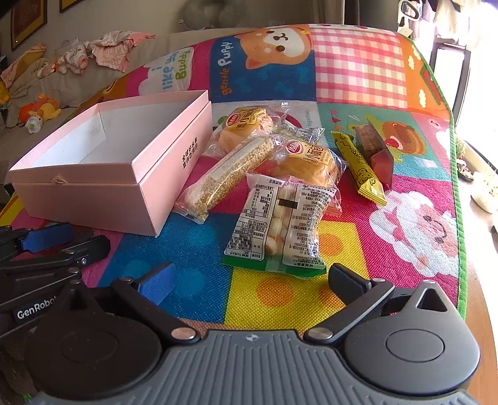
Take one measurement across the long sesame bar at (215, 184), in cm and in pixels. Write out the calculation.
Real size ~ 9.9 cm
Edges: (184, 215), (264, 136)
Apparent size = sqrt((264 - 184)**2 + (215 - 136)**2) = 112 px
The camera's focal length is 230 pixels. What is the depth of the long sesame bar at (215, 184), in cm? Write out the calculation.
Distance = focal length * real size / apparent size = 230 * 9.9 / 112 = 20.3 cm
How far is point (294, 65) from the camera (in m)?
0.358
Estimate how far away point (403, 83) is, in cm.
34.7
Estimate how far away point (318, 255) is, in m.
0.152
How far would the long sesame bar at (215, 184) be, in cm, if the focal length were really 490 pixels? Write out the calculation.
Distance = focal length * real size / apparent size = 490 * 9.9 / 112 = 43.3 cm
